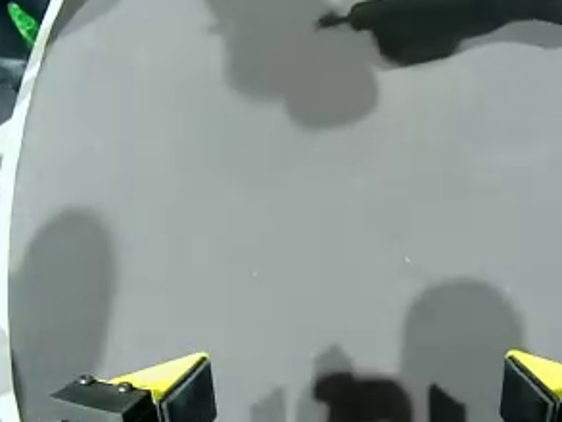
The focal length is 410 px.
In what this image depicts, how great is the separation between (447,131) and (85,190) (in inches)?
12.01

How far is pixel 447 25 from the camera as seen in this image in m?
0.31

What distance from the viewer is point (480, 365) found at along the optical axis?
0.20 metres

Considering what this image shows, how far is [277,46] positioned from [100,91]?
0.19m

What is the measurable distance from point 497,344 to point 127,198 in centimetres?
29.0

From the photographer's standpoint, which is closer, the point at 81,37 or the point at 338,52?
the point at 338,52

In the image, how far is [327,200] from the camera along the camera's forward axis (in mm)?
271

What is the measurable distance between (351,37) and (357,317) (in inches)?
9.15

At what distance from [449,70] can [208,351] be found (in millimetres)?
274

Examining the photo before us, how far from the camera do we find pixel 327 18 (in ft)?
1.12

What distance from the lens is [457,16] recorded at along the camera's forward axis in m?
0.31

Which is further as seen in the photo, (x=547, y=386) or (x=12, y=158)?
(x=12, y=158)

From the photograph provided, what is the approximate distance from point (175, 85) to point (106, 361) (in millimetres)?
241

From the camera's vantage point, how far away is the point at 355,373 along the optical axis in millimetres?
223

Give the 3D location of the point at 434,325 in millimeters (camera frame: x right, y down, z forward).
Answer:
(89, 68, 222)

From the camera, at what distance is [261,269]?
26.4 centimetres

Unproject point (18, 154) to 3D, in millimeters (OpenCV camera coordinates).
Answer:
(-308, -64, 396)

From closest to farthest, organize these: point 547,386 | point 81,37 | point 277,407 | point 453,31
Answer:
point 547,386 → point 277,407 → point 453,31 → point 81,37

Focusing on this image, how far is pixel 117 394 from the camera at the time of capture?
7.6 cm

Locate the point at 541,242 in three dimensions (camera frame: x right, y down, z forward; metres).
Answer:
(0.165, 0.020, 0.220)

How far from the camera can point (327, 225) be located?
10.40 inches

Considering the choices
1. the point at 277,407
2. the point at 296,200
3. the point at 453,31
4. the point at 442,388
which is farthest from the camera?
the point at 453,31

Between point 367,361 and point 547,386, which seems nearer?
point 547,386
